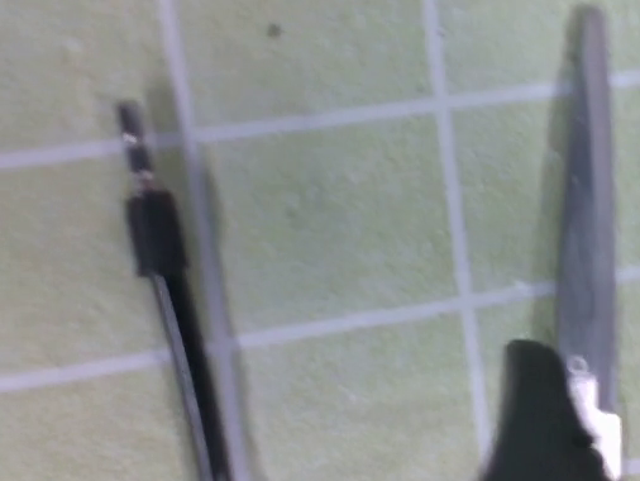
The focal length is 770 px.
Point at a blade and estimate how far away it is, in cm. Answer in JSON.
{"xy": [586, 290], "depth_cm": 16.0}
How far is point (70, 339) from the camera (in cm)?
14.5
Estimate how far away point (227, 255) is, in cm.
14.9
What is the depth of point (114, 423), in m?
0.147
